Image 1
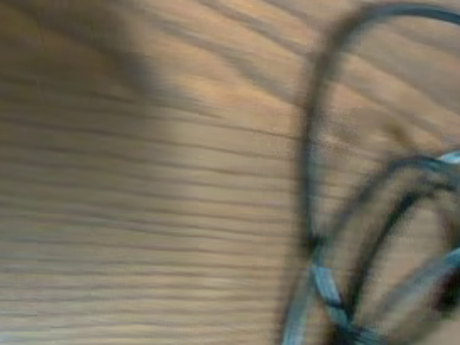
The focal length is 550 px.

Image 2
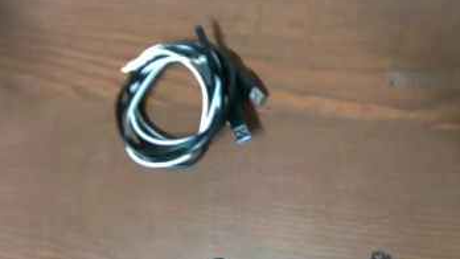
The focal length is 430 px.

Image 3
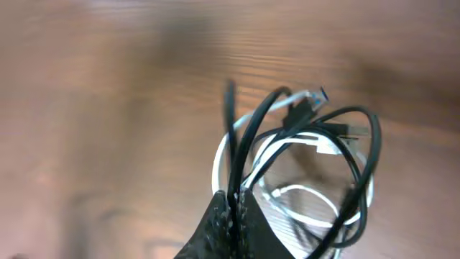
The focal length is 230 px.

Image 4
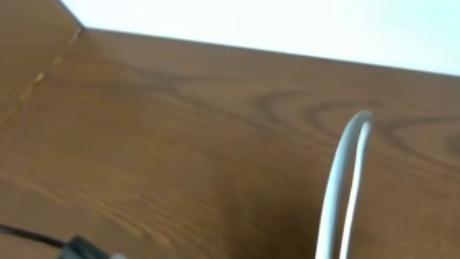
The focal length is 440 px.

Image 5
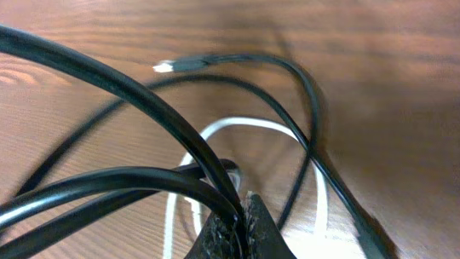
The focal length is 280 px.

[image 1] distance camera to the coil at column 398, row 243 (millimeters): 248
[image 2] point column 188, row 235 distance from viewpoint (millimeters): 383
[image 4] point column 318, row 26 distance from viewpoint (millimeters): 625
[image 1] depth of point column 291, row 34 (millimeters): 200
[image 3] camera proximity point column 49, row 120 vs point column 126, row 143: point column 126, row 143
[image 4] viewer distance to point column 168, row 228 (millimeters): 618
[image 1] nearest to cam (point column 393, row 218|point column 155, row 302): point column 155, row 302
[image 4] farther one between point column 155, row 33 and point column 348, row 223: point column 155, row 33
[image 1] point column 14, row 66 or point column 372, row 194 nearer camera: point column 14, row 66
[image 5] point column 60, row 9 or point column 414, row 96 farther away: point column 60, row 9
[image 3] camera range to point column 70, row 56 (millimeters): 533
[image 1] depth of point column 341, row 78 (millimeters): 219
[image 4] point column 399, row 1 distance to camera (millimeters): 516
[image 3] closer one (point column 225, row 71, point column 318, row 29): point column 318, row 29
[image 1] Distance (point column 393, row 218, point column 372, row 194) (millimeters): 18
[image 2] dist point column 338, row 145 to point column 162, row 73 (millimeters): 186
